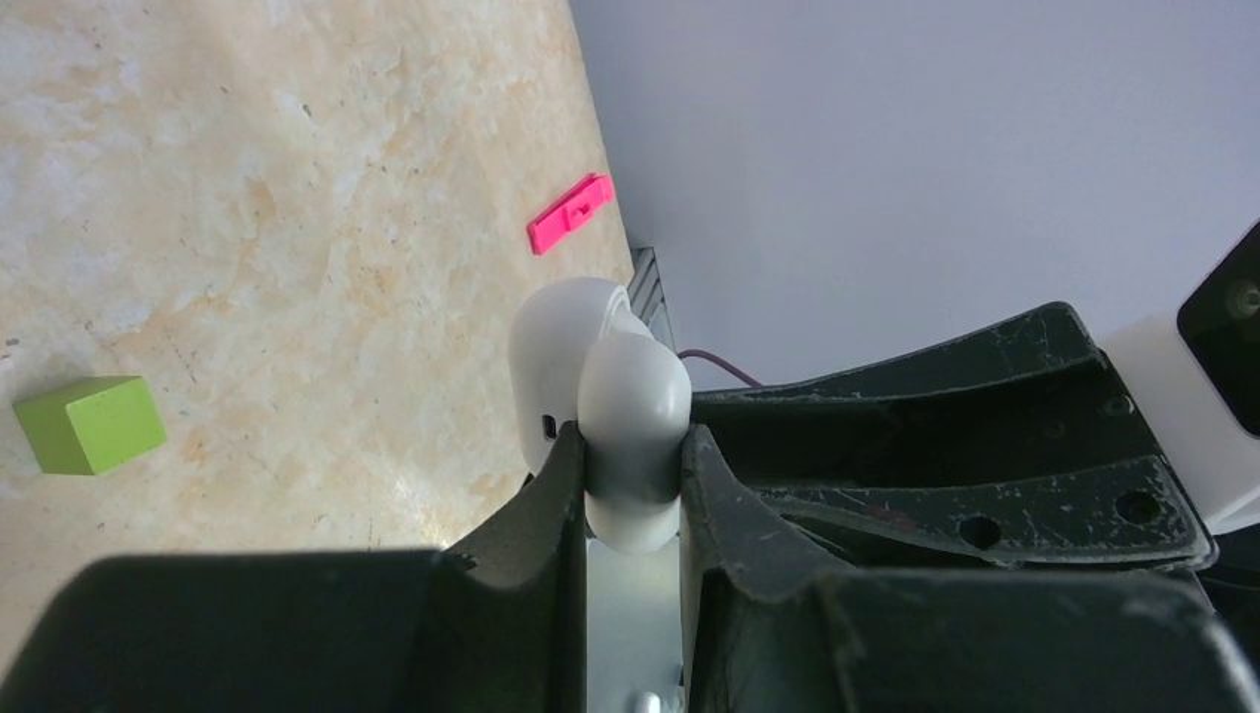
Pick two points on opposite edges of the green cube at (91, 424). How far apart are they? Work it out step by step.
Real size ≈ 3.2 cm
Edges: (75, 381), (108, 470)
Size in the image = sqrt((108 - 75)^2 + (470 - 381)^2) = 95 px
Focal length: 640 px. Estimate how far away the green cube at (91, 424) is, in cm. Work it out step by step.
Depth = focal length * real size / size in the image = 640 * 3.2 / 95 = 21.6 cm
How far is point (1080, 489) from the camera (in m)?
0.148
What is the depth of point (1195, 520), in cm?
13.8
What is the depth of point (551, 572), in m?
0.072
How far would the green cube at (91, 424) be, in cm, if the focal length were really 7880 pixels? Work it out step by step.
Depth = focal length * real size / size in the image = 7880 * 3.2 / 95 = 265.4 cm
